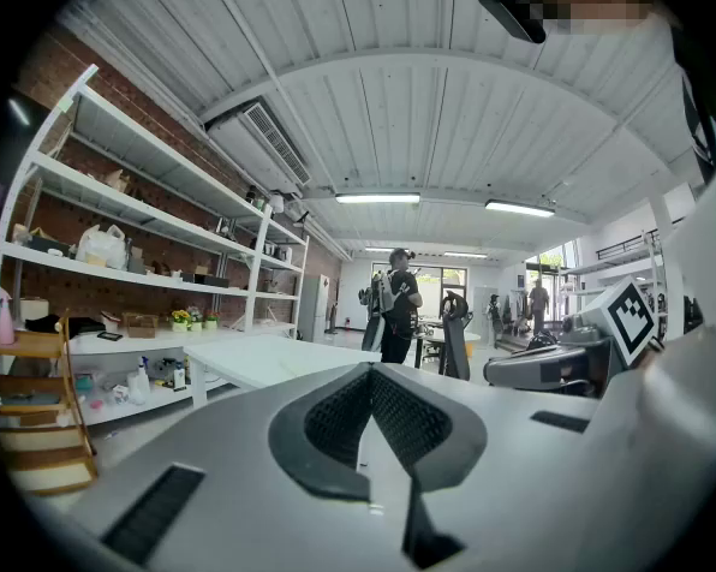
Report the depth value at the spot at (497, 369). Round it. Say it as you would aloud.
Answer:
Fourteen centimetres.
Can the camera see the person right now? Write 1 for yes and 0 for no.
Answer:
1
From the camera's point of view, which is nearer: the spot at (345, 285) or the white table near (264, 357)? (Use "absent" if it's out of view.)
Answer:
The white table near (264, 357).
